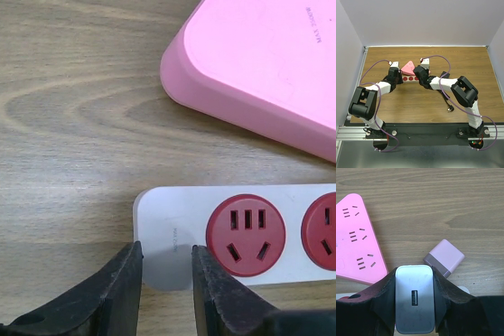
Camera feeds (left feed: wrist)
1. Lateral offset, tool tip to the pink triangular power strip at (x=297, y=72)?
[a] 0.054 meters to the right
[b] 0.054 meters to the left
a
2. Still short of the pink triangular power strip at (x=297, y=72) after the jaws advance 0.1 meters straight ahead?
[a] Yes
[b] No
b
